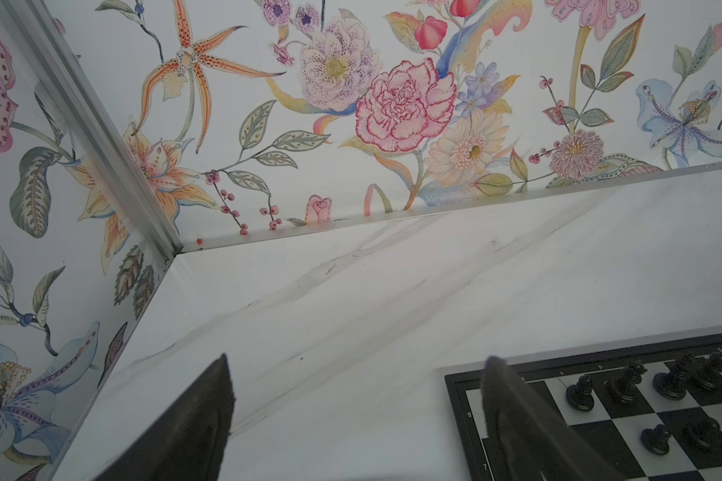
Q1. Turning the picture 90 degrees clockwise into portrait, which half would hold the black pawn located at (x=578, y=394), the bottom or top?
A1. Bottom.

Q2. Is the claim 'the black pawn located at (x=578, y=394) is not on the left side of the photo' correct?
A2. Yes.

